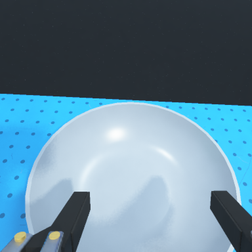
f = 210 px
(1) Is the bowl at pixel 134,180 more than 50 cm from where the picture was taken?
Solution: no
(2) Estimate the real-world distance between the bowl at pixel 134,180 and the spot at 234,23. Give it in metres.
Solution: 2.797 m
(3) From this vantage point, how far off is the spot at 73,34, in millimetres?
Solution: 2052 mm
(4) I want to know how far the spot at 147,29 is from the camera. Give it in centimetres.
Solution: 218.9 cm
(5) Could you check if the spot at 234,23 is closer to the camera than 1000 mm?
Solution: no
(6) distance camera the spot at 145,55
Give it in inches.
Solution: 74.1 in
